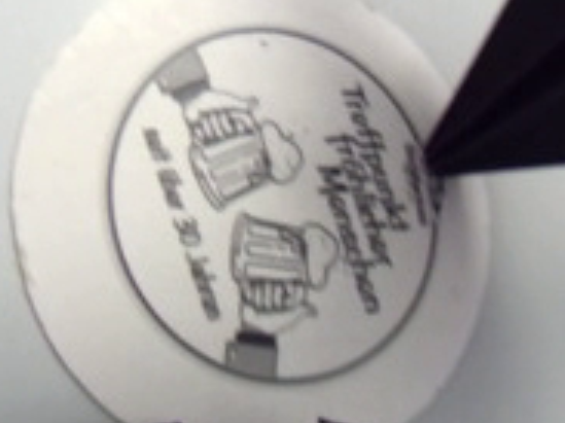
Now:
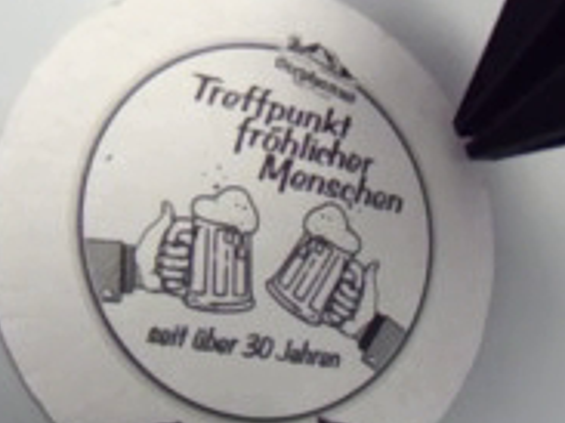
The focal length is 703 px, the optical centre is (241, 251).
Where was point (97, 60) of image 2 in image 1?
[117, 53]
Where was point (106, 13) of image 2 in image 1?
[127, 10]
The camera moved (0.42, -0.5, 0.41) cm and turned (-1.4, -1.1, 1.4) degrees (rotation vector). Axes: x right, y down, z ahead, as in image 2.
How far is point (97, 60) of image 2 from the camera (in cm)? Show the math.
In image 1: (117, 53)
Lens distortion: too large to triangulate
Depth: about 12.1 cm
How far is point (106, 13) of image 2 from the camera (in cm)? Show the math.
In image 1: (127, 10)
Lens distortion: too large to triangulate
Depth: about 12.2 cm
